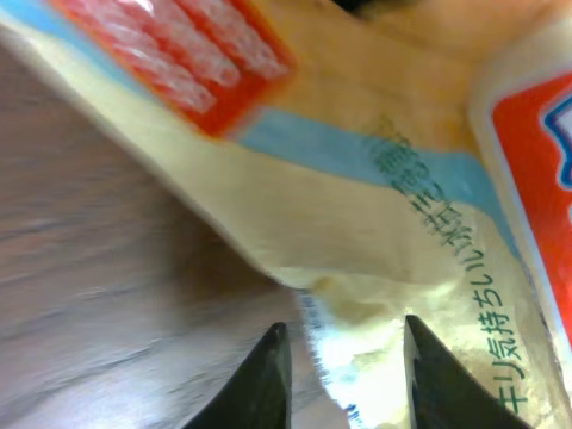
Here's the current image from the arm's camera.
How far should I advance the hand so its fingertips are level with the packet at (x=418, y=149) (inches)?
Around 1.0 in to go.
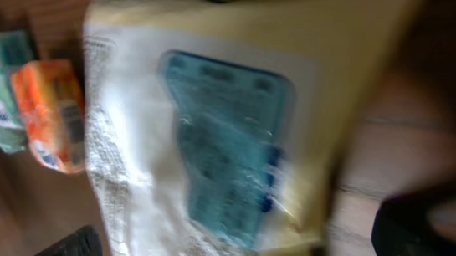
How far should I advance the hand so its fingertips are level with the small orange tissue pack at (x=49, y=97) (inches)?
Around 3.6 in to go.
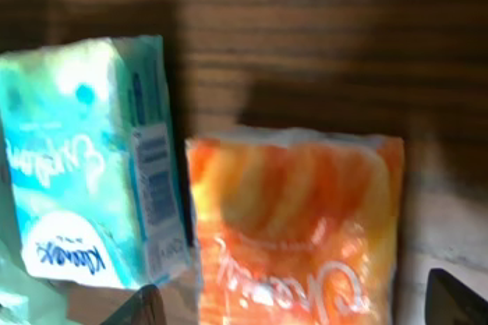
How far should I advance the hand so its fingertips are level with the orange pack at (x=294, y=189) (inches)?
Around 0.7 in to go.
